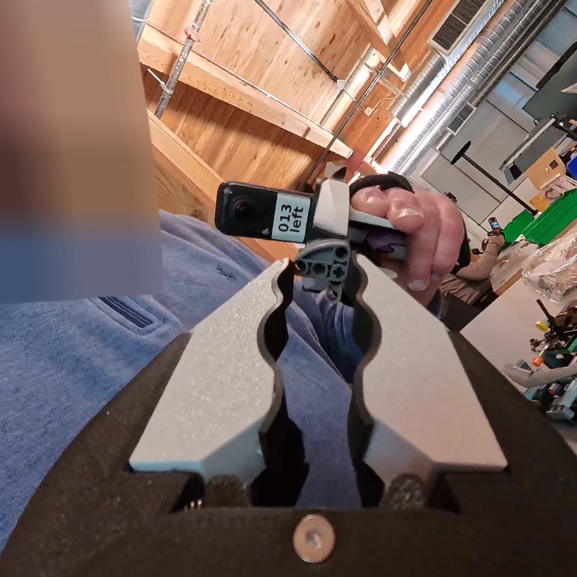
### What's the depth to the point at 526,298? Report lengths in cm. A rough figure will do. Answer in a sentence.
Measured from the camera, the point at 526,298 is 56 centimeters away.

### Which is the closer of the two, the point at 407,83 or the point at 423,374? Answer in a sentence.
Out of the point at 407,83 and the point at 423,374, closest to the camera is the point at 423,374.

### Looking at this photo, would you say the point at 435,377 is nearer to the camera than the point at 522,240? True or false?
True.

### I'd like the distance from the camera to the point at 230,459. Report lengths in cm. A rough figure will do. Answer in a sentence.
Measured from the camera, the point at 230,459 is 7 centimeters away.

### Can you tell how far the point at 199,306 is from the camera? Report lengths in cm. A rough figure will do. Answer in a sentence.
The range from the camera to the point at 199,306 is 34 centimeters.

